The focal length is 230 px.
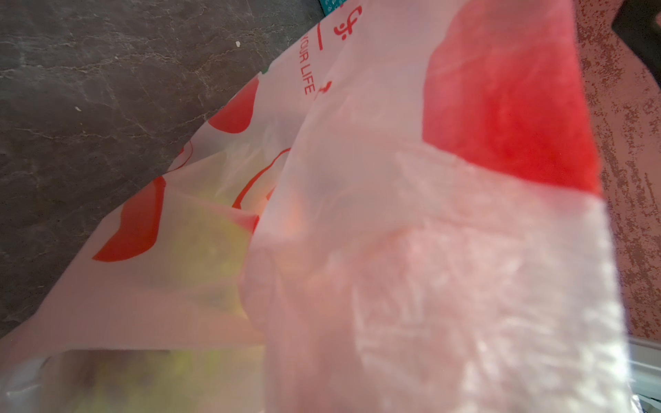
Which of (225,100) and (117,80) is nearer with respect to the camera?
(117,80)

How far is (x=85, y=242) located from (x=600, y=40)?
2.459ft

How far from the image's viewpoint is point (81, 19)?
0.613 feet

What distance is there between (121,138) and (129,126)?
0.012 metres

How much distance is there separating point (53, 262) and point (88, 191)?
0.159ft

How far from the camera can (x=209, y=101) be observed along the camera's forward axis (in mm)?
241

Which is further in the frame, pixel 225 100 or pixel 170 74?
pixel 225 100

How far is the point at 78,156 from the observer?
0.563 ft

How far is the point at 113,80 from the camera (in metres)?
0.193

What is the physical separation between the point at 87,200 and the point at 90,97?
0.253ft

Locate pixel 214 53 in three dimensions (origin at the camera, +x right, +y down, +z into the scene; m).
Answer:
(-0.124, -0.155, 0.255)

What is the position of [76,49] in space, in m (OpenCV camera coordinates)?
(-0.197, -0.114, 0.181)

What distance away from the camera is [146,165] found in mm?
197

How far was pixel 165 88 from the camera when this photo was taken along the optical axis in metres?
0.217

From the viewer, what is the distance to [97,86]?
0.186m

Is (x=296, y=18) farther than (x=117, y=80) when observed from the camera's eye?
Yes

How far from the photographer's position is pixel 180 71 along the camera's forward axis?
0.750 feet

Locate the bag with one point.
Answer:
(393, 250)
